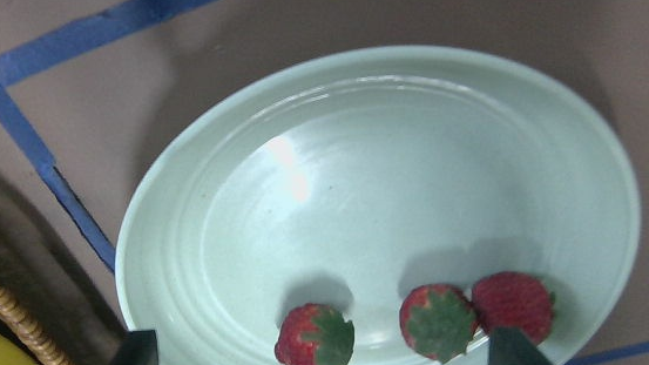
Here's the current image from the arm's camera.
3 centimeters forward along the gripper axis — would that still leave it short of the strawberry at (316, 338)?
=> Yes.
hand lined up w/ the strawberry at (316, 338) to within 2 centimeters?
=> No.
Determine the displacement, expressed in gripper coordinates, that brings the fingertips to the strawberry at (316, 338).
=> Right: 0.1 centimeters, down: 3.3 centimeters, forward: 7.0 centimeters.
